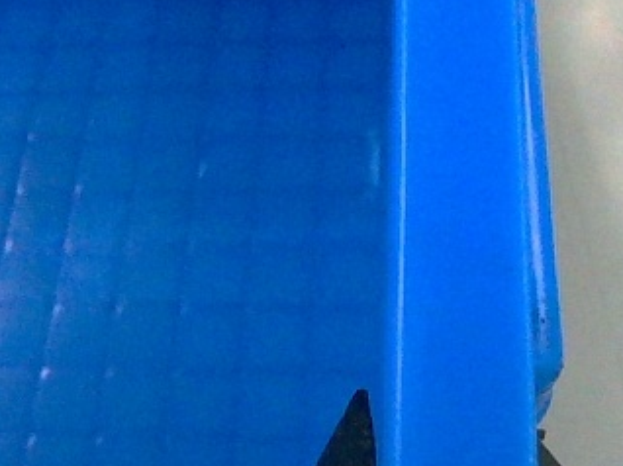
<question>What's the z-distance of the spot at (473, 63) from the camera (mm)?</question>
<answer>94 mm</answer>
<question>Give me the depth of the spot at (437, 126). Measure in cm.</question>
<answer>9.1 cm</answer>
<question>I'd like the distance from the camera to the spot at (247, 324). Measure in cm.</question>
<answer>25.2 cm</answer>
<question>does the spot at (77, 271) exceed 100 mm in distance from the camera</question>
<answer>yes</answer>
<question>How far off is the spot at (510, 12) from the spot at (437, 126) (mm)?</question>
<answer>19 mm</answer>
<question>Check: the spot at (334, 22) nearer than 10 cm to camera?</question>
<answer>no</answer>
